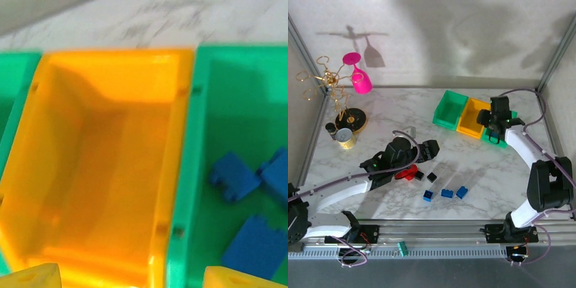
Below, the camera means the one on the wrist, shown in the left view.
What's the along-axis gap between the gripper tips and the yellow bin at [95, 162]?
About 0.175 m, forward only.

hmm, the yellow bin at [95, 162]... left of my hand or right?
Left, as far as I can tell.

